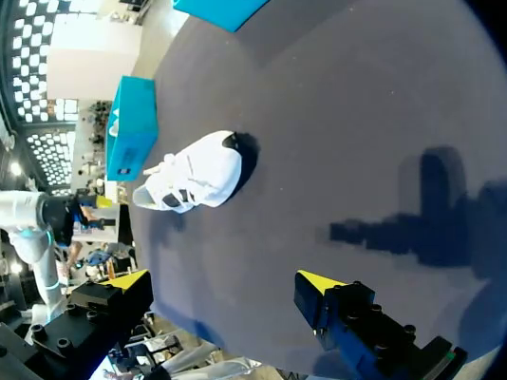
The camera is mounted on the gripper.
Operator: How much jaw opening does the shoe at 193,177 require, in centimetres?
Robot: 9.4 cm
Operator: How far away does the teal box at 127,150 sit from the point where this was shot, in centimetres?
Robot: 63.0 cm
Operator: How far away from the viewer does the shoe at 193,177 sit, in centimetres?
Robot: 31.1 cm
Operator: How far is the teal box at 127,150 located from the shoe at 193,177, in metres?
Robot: 0.454 m
